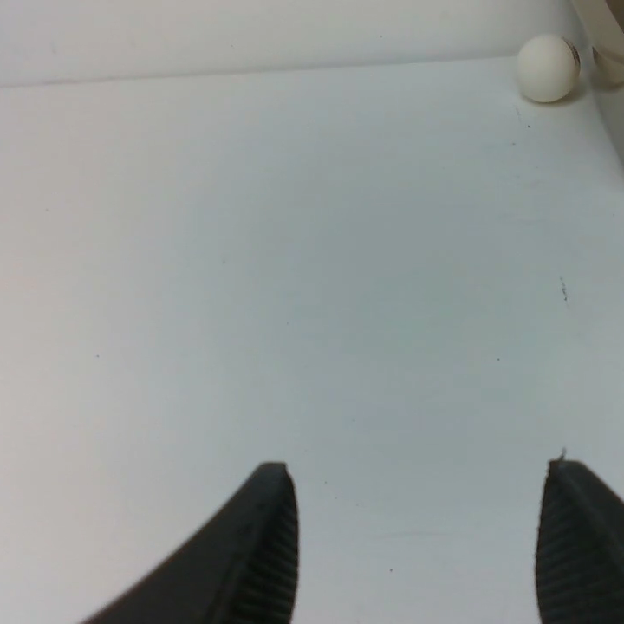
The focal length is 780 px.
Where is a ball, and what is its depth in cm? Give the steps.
Location: (549, 55)
Edges: (548, 35), (548, 101)
Size in pixels = 101 − 35 = 66 px
Real size ≈ 4.1 cm
Depth = focal length × real size / size in pixels = 780 × 4.1 / 66 = 48.5 cm
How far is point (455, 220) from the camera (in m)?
0.422
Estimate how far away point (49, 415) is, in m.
0.328
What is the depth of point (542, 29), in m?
0.566
